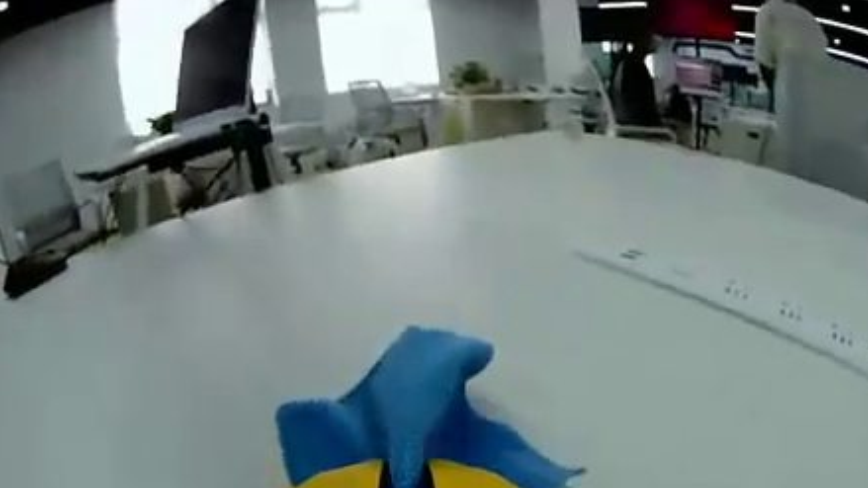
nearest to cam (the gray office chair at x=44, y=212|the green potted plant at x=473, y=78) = The gray office chair
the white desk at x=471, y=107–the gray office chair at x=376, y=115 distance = 92 cm
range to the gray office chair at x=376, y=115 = 372 cm
